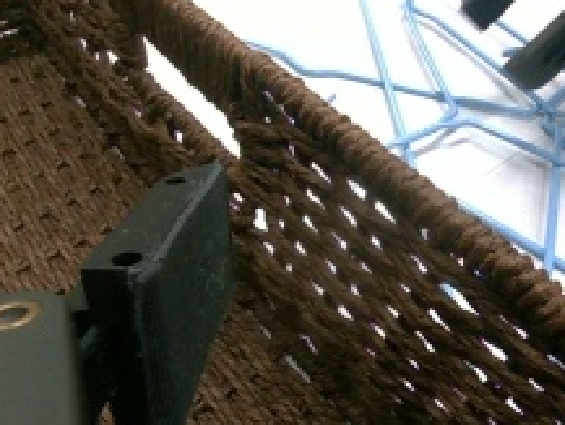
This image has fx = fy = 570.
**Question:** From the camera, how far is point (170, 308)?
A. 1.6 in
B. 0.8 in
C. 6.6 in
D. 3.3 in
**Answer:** D.

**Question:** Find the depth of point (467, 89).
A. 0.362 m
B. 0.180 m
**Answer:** A.

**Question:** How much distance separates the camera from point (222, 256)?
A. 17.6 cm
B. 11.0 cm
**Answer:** B.

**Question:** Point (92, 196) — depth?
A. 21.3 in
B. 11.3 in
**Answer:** B.

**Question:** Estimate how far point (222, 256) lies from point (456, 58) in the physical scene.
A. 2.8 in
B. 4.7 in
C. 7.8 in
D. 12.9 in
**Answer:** D.

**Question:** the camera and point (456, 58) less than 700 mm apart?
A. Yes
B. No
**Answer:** A.

